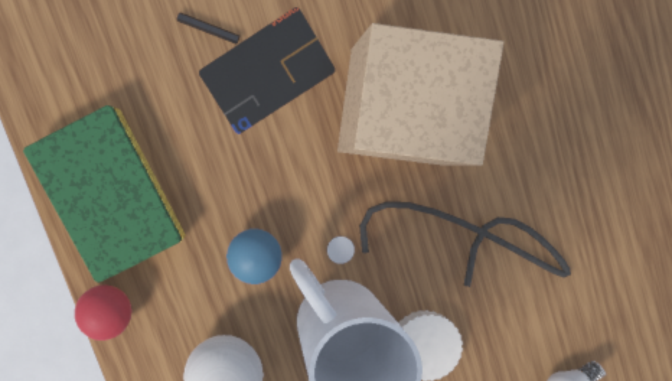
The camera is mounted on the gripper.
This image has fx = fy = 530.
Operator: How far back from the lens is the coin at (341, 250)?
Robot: Somewhere near 0.400 m.
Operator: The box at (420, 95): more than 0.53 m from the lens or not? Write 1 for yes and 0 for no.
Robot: 0
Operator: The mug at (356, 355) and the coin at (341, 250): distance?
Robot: Estimated: 0.083 m.
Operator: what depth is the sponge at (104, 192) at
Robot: 0.350 m or so.
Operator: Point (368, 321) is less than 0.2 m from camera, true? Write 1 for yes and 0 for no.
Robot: 0
